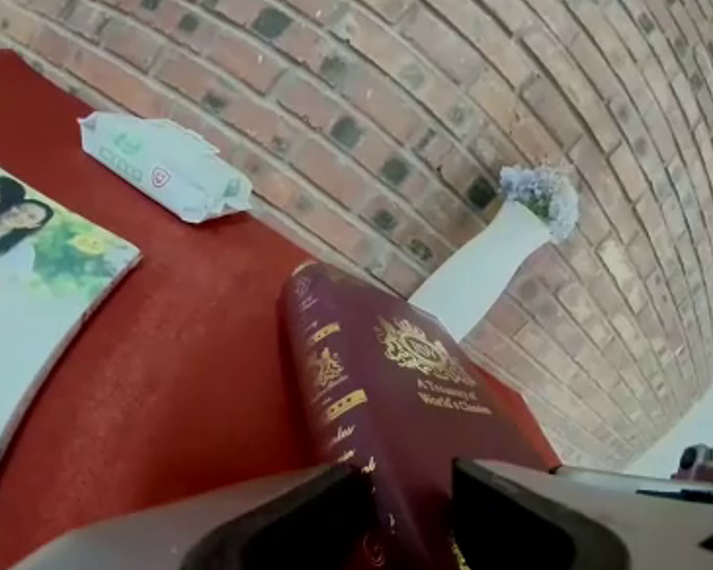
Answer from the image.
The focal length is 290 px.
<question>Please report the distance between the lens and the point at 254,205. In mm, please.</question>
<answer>The depth is 418 millimetres.</answer>
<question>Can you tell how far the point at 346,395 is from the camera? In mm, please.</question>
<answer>Close to 116 millimetres.</answer>
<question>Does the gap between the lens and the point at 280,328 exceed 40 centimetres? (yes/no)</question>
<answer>no</answer>
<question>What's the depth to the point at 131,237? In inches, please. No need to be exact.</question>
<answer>It's about 8 inches away.</answer>
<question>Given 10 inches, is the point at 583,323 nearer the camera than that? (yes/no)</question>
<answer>no</answer>
